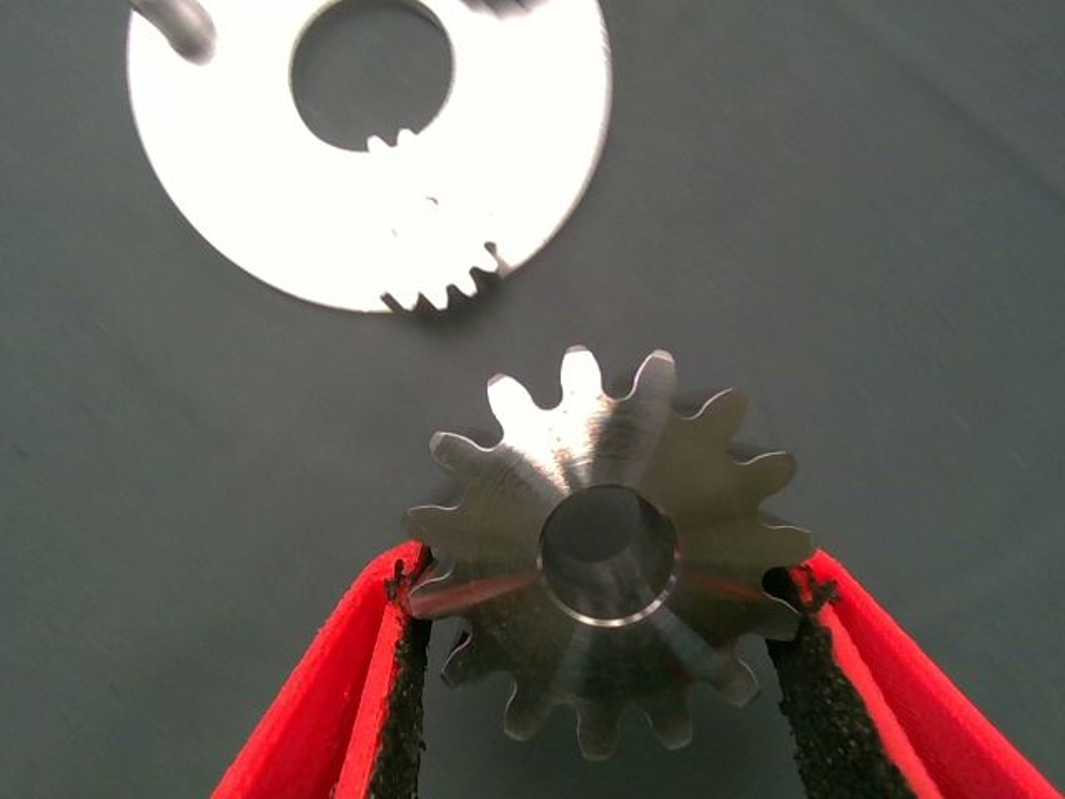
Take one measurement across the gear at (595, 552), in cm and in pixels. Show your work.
Real size ≈ 4.4 cm
Endpoints: (439, 556), (811, 548)
Apparent size = √((811 − 439)² + (556 − 548)²) = 372 px
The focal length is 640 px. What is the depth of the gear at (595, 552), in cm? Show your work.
Depth = focal length × real size ÷ apparent size = 640 × 4.4 ÷ 372 = 7.6 cm
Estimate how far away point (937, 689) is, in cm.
6.4
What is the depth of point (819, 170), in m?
0.19
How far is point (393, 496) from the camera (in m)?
0.19
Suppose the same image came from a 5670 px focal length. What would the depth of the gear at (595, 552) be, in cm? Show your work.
Depth = focal length × real size ÷ apparent size = 5670 × 4.4 ÷ 372 = 67.1 cm
